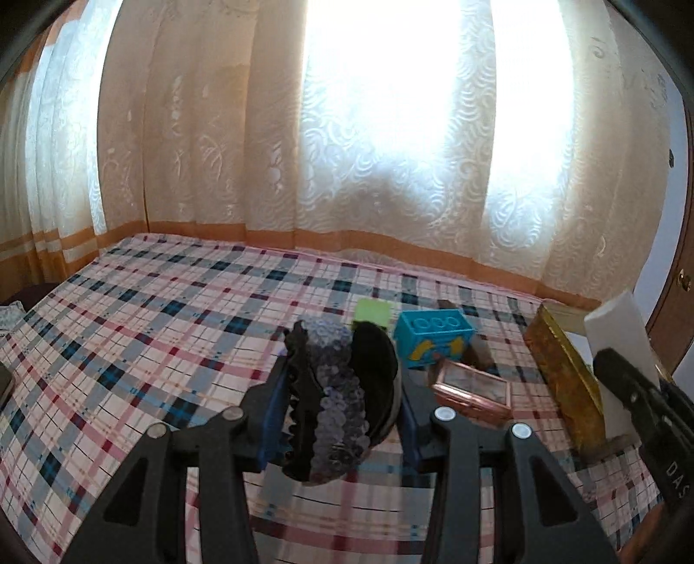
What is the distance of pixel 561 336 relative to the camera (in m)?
0.201

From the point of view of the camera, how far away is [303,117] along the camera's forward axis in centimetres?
27.8

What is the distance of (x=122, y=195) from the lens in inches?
14.17

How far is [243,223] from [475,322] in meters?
0.366

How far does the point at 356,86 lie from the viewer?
0.266 m

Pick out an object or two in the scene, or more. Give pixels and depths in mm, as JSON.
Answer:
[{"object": "plaid bed cover", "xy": [152, 326], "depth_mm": 217}, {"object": "pink case", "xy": [473, 391], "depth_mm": 181}, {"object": "teal brick", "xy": [434, 339], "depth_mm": 202}, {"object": "green brick", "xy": [373, 313], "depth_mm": 232}]

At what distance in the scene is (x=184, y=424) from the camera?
0.144 meters

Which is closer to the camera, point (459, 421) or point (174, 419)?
point (459, 421)

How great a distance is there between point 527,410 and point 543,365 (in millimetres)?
75

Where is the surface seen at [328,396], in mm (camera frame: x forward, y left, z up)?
(93, 4, -37)

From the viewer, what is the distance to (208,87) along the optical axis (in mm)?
266

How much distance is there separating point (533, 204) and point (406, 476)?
37.7cm

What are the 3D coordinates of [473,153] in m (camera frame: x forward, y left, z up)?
(0.273, -0.173, 0.184)

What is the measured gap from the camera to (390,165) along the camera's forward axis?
0.344 m

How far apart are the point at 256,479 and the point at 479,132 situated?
0.410 m

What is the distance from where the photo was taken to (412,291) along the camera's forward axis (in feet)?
1.110

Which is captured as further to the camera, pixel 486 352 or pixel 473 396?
pixel 486 352

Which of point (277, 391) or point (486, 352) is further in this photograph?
point (486, 352)
